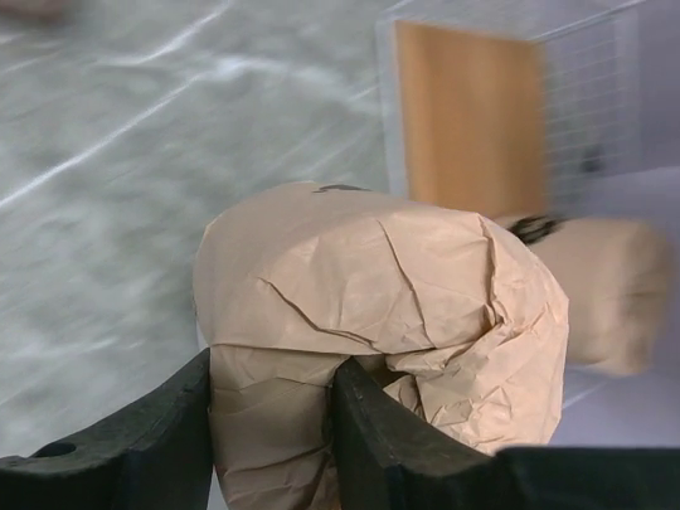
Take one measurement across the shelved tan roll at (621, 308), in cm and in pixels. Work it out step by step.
Actual size ≈ 10.9 cm
Edges: (592, 218), (641, 370)
Apparent size = √((641 − 592)² + (370 − 218)²) = 160 px
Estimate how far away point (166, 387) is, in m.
0.110
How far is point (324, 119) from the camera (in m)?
0.326
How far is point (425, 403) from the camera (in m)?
0.133
